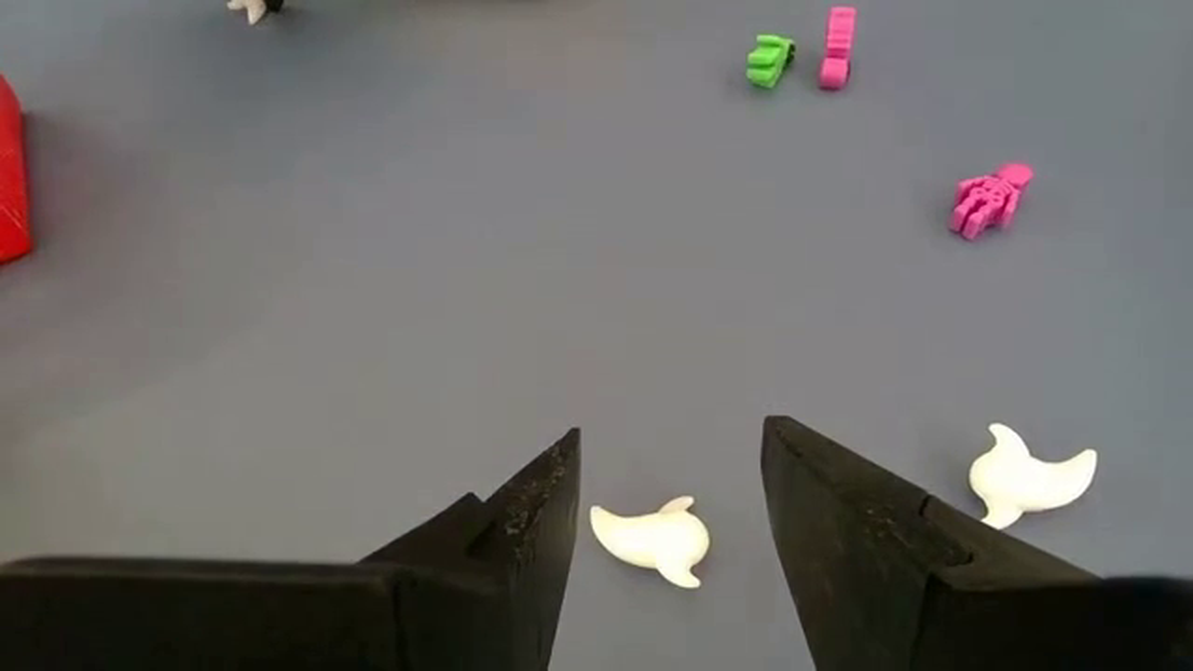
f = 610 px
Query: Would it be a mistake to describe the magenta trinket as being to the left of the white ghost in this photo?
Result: yes
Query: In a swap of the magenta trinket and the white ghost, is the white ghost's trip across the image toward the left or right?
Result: right
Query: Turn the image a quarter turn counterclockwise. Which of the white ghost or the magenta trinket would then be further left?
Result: the magenta trinket
